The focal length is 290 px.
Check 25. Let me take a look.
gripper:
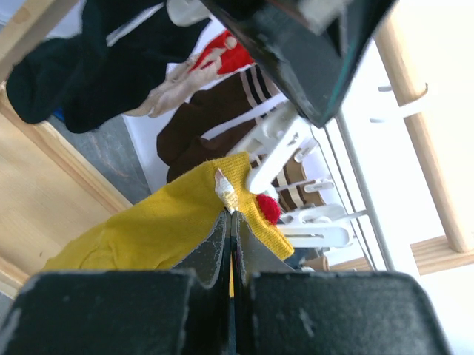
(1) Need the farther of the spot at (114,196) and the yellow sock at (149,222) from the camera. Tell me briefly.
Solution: The spot at (114,196) is further away.
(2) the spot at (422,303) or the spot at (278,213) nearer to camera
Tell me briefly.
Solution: The spot at (422,303) is the nearer one.
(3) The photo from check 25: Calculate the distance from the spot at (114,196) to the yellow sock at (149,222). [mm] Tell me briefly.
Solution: Around 464 mm.
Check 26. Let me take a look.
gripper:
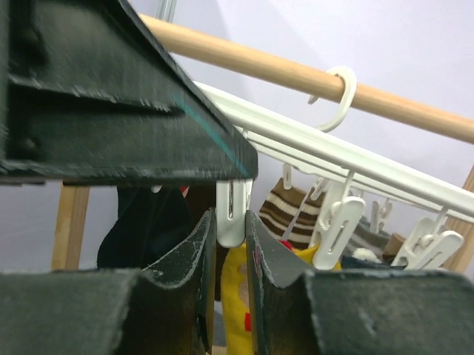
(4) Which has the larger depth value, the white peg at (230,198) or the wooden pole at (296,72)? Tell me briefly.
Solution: the wooden pole
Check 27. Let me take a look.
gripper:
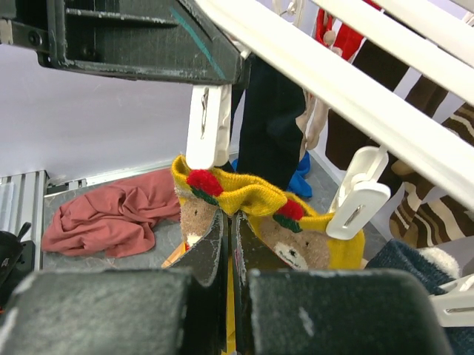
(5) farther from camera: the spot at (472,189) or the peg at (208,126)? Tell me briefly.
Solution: The peg at (208,126) is deeper.
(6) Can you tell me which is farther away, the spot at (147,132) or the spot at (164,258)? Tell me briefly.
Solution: I think the spot at (147,132).
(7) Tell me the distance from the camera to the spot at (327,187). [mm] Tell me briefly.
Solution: About 782 mm from the camera.
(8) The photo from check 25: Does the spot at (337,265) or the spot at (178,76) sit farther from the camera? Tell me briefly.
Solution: That's the spot at (337,265).
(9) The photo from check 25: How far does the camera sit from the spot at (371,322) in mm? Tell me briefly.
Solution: Somewhere near 31 mm.
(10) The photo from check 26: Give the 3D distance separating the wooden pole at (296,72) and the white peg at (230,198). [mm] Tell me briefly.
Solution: The distance is about 227 mm.
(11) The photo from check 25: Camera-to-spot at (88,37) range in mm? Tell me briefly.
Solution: Roughly 198 mm.
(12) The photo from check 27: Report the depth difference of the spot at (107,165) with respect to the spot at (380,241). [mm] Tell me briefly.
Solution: Around 111 mm, I think.
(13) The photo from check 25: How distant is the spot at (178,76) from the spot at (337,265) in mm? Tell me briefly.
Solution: I get 395 mm.
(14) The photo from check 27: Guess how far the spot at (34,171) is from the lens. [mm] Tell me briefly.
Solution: It's about 714 mm away.
